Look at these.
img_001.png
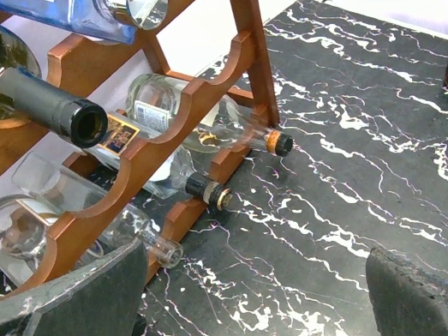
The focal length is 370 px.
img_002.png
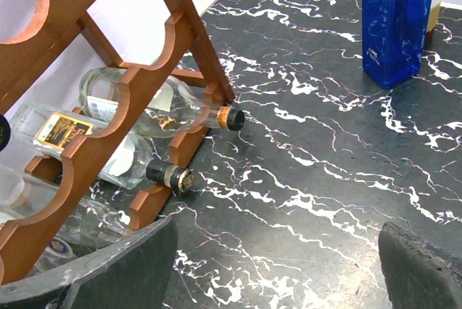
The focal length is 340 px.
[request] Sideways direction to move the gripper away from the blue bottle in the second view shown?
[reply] Left
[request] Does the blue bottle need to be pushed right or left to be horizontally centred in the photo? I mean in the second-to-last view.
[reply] Right
